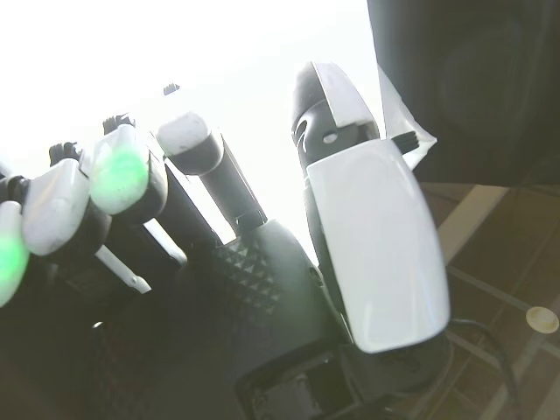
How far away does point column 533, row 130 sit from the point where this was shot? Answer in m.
It's roughly 0.750 meters from the lens.

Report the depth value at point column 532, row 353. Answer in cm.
I'd estimate 174.8 centimeters.

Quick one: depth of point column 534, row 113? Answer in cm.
Roughly 71.3 centimeters from the viewpoint.

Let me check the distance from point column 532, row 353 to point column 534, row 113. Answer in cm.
I get 172.2 centimeters.

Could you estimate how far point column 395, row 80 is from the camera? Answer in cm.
It's 57.9 centimeters away.

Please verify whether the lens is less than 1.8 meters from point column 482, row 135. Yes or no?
yes

